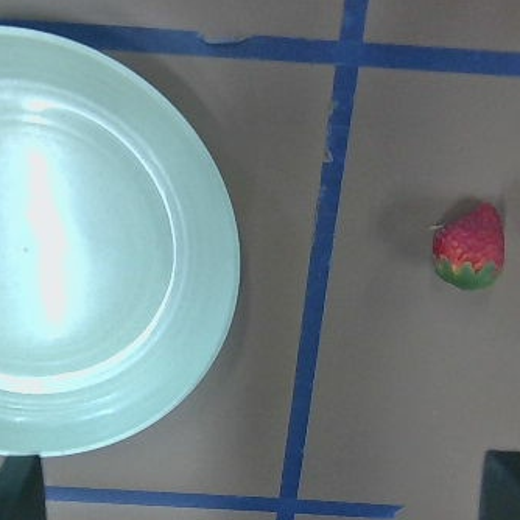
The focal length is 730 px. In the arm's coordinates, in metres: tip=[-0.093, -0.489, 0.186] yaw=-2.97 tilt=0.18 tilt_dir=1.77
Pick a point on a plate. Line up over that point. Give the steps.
Plate: pixel (11, 232)
Spot straight below the gripper: (240, 239)
Error right in the image: about -0.104 m
Error up in the image: about 0.000 m
Image right, in the arm's axes = (cos(yaw), sin(yaw)) = (cos(-2.97), sin(-2.97)) = (-0.985, -0.171)
Image up, in the arm's axes = (-sin(yaw), cos(yaw)) = (0.171, -0.985)
Move = error right * image right + error up * image up = -0.104 * (-0.985, -0.171) + 0.000 * (0.171, -0.985) = (0.102, 0.018) m
Target = tip + move = (-0.093, -0.489) + (0.102, 0.018) = (0.009, -0.471) m
Length of the move = sqrt(0.102^2 + 0.018^2) = 0.104 m
Lined up before moving (within 0.02 m)? 0.104 >= 0.02, so no
